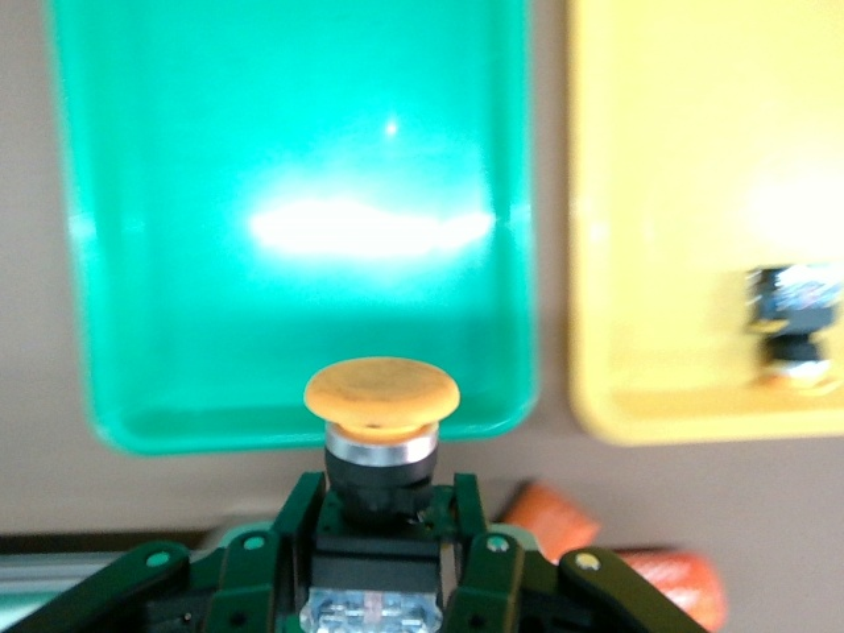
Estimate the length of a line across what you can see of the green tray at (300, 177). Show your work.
Physical size ≈ 25.3 cm
Opposite edges: (69, 227), (530, 216)
Size in pixels = √((530 - 69)² + (227 - 216)²) = 461 px
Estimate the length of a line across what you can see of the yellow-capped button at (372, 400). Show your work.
Physical size ≈ 4.0 cm
Opposite edges: (305, 400), (458, 400)
Size in pixels = 458 - 305 = 153 px
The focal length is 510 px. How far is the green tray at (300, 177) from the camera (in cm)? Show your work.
Depth = focal length · physical size / size in pixels = 510 · 25.3 / 461 = 28.0 cm
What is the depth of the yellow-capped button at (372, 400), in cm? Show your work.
Depth = focal length · physical size / size in pixels = 510 · 4.0 / 153 = 13.3 cm
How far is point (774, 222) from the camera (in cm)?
31.9
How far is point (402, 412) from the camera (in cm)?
12.4
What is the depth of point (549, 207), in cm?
31.0
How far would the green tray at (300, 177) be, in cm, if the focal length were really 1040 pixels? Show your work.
Depth = focal length · physical size / size in pixels = 1040 · 25.3 / 461 = 57.1 cm
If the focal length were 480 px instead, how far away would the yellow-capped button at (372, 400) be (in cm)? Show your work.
Depth = focal length · physical size / size in pixels = 480 · 4.0 / 153 = 12.5 cm
